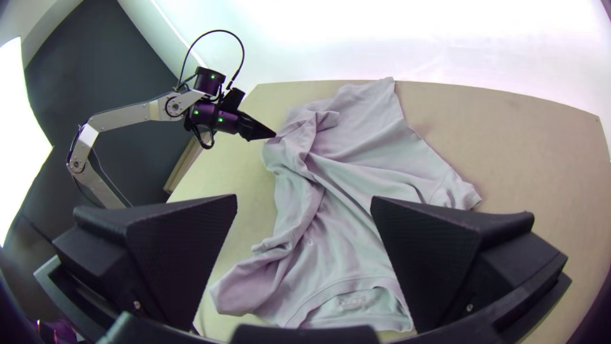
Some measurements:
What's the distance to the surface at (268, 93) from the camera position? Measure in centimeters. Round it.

Around 79 centimeters.

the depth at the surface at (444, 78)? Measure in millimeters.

Around 443 millimeters.

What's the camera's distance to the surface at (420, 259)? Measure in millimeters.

Around 62 millimeters.

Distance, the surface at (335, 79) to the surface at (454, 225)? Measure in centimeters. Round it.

Around 63 centimeters.

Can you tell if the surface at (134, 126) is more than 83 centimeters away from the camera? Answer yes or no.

Yes.

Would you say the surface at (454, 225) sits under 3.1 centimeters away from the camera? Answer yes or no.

No.

